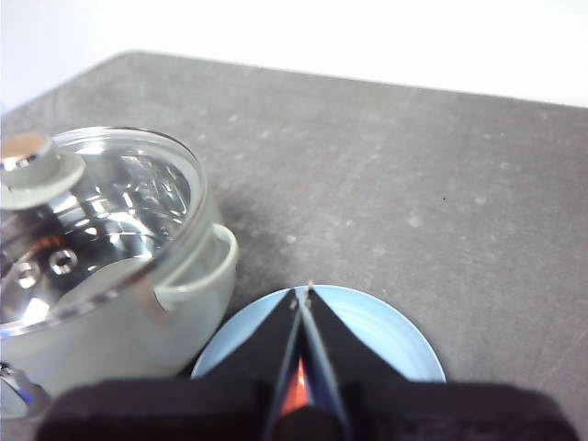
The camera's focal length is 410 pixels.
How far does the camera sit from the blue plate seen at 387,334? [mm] 365 mm
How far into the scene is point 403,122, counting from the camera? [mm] 641 mm
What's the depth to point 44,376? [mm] 273 mm
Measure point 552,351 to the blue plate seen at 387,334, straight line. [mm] 138 mm
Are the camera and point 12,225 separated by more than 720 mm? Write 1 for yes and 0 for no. 0
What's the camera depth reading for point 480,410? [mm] 53 mm
